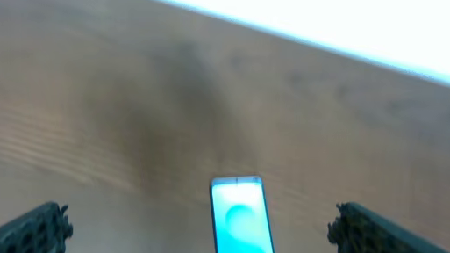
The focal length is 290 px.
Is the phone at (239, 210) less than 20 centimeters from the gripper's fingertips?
no
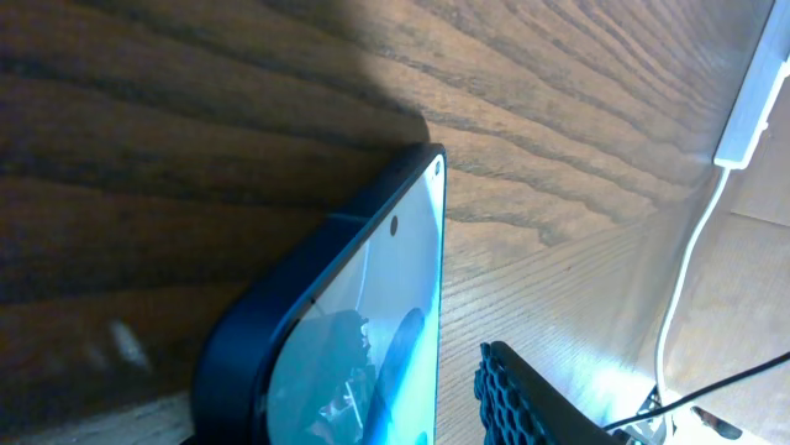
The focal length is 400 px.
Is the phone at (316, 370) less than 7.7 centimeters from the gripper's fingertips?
yes
